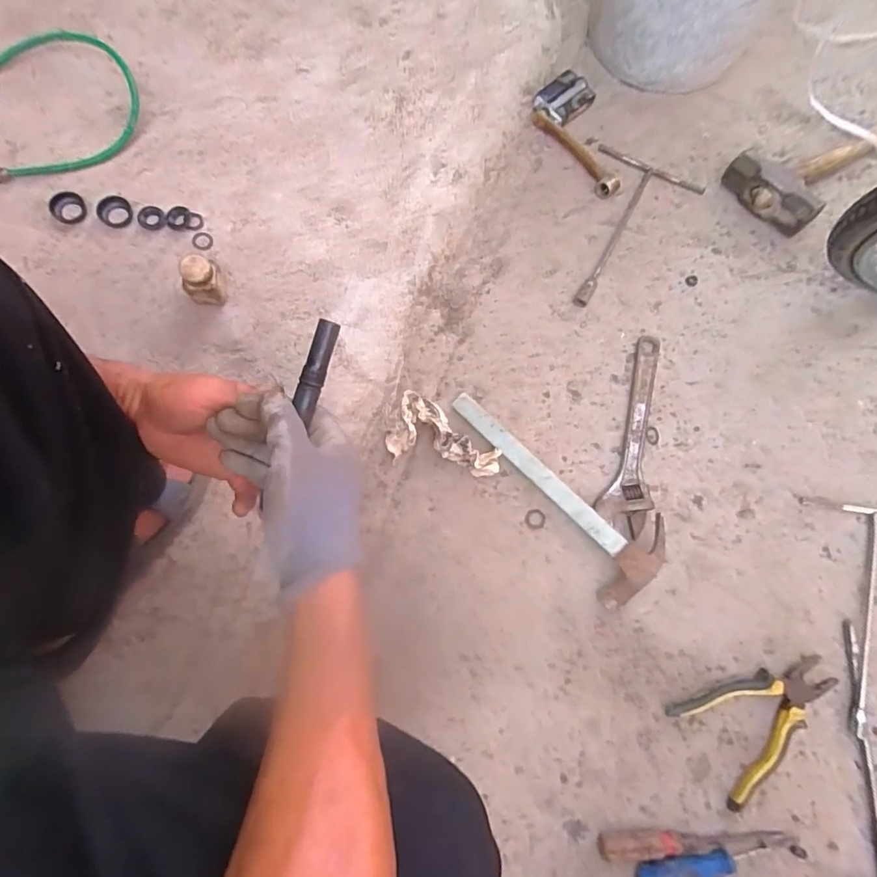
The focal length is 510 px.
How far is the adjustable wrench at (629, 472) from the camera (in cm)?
69.4
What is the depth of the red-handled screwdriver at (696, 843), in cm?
55.2
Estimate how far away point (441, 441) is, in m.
0.65
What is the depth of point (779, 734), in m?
0.57
